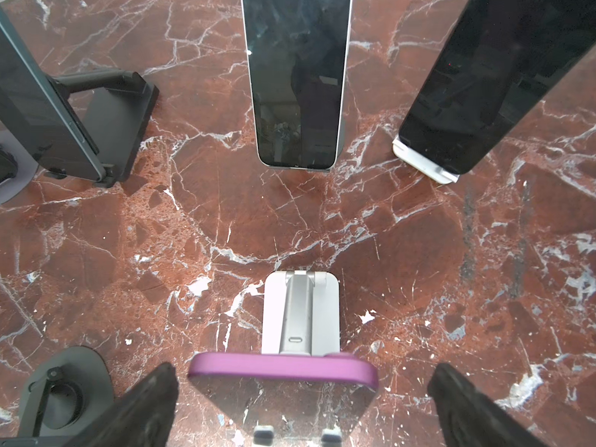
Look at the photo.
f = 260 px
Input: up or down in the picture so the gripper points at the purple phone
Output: down
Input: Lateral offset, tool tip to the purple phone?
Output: left by 0.4 cm
